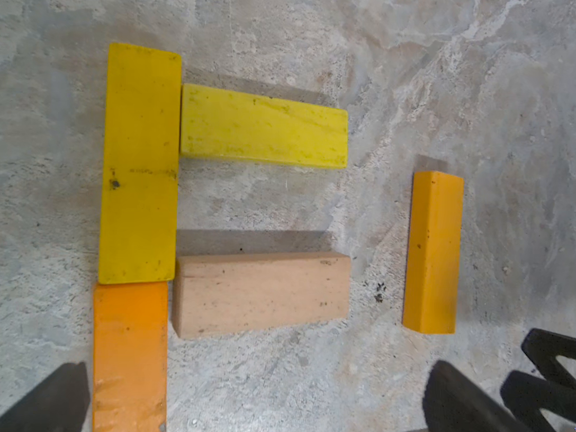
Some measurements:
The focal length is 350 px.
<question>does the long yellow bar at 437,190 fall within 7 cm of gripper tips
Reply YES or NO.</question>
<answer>NO</answer>
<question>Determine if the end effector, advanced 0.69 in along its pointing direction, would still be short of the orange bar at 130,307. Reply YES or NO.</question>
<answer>YES</answer>
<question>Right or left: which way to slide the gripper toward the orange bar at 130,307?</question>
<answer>Left</answer>
